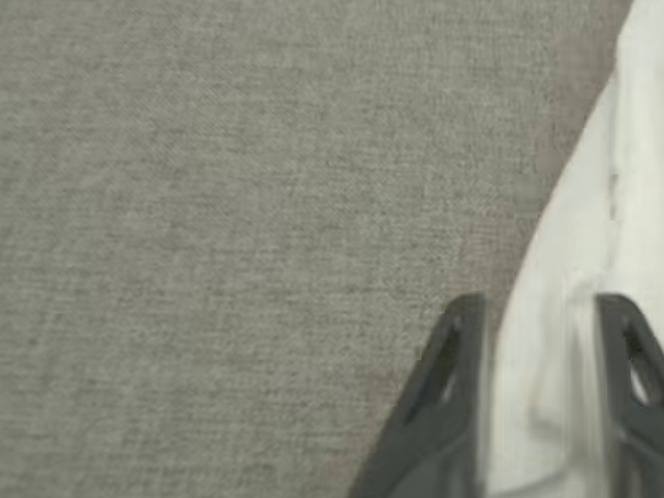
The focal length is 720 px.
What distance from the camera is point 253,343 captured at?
132 millimetres

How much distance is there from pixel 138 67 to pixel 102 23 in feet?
0.060

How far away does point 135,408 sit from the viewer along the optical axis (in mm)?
129

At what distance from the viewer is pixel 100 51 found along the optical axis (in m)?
0.176

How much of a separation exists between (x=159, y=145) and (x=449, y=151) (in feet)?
0.187

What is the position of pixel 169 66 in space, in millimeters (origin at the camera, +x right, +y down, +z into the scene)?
(-34, -40, 171)

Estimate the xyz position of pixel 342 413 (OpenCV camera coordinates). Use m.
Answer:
(0.002, 0.027, 0.123)

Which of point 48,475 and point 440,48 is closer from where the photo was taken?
point 48,475

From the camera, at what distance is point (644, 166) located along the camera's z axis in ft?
0.380

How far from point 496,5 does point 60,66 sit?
9.6 centimetres

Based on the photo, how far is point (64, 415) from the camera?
0.430 ft

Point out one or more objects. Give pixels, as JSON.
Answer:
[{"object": "white hem", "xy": [548, 437]}]

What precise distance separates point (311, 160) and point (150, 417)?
0.055 metres

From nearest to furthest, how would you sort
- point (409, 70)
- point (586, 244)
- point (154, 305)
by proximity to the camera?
1. point (586, 244)
2. point (154, 305)
3. point (409, 70)

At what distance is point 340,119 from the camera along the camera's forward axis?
15.6cm

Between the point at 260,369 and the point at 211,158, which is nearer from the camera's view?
the point at 260,369

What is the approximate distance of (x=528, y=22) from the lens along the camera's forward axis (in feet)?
0.543

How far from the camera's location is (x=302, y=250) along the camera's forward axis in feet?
0.458
